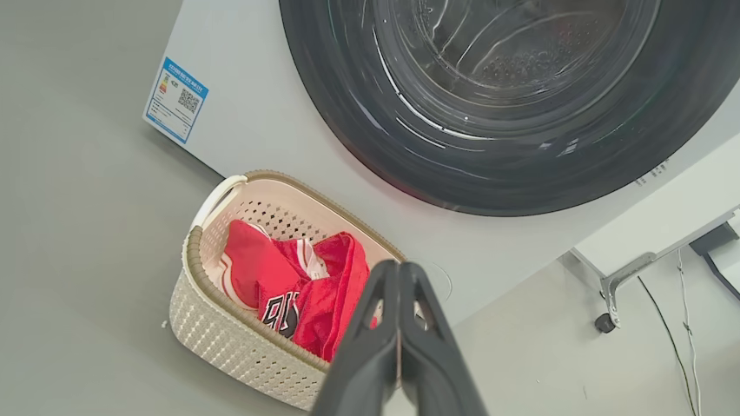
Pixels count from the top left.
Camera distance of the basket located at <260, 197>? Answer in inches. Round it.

About 21 inches.

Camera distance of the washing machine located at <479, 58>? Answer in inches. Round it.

About 21 inches.

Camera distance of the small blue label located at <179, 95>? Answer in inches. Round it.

About 23 inches.

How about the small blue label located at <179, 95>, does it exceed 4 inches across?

No.

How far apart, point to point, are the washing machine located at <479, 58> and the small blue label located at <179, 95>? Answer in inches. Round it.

About 16 inches.

